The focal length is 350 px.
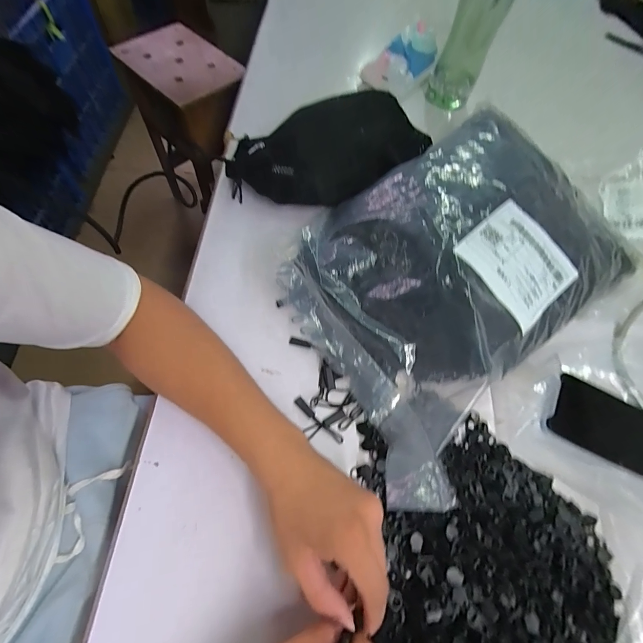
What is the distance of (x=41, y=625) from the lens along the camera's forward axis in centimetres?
31.5

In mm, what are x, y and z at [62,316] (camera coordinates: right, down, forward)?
(-194, -4, 253)

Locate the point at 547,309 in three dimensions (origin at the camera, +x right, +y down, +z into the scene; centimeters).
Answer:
(21.2, -1.2, 33.0)

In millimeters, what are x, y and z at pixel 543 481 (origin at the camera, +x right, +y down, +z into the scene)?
(213, 153, 340)

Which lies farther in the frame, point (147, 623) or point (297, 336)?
point (297, 336)

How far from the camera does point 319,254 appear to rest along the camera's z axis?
0.362 metres

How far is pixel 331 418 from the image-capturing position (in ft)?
1.148

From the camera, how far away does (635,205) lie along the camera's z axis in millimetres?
483

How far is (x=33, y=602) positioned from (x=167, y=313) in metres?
0.300

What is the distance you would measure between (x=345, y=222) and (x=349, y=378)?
0.574 feet

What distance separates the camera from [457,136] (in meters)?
0.429

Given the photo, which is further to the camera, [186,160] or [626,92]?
[186,160]

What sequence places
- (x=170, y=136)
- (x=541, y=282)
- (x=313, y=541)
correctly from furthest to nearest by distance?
(x=170, y=136) > (x=541, y=282) > (x=313, y=541)

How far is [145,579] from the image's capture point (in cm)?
28.0

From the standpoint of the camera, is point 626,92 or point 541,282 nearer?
point 541,282

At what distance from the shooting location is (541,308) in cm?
32.7

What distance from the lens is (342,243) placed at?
37.4cm

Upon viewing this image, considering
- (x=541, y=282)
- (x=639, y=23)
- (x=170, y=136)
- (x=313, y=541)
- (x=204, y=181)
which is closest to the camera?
(x=313, y=541)

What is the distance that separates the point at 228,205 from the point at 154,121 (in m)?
0.909

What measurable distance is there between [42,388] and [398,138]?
562 mm

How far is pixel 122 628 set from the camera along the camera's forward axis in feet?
0.875

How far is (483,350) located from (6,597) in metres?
0.456

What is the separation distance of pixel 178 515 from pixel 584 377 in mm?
440
